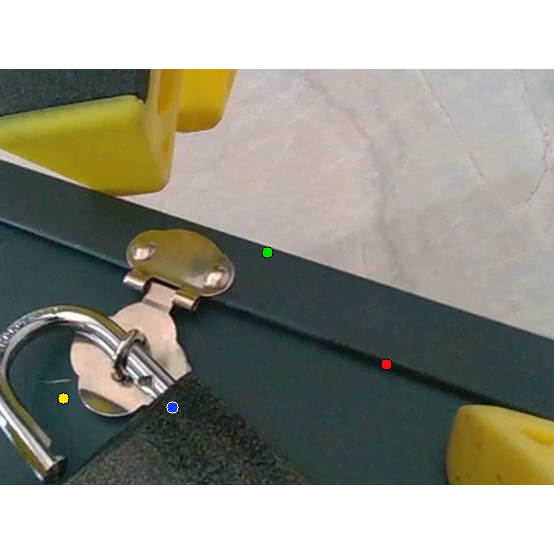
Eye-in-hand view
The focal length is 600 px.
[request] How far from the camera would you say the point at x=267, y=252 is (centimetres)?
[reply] It's about 12.0 cm away.
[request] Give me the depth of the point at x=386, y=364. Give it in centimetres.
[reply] Close to 10.6 cm.
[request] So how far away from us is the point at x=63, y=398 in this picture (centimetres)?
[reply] About 10.4 cm.
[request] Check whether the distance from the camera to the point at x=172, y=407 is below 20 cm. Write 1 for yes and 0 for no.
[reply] 1
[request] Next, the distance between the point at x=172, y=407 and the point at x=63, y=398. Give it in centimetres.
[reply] 2.3 cm
